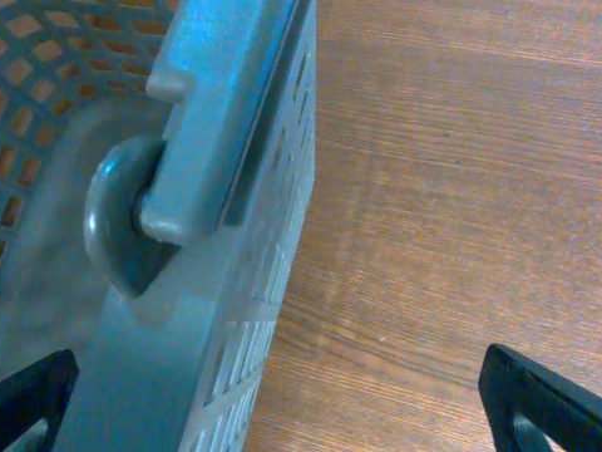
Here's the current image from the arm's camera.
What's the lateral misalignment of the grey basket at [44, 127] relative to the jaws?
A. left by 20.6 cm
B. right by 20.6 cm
A. left by 20.6 cm
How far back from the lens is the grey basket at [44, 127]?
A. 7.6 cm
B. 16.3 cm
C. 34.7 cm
C. 34.7 cm
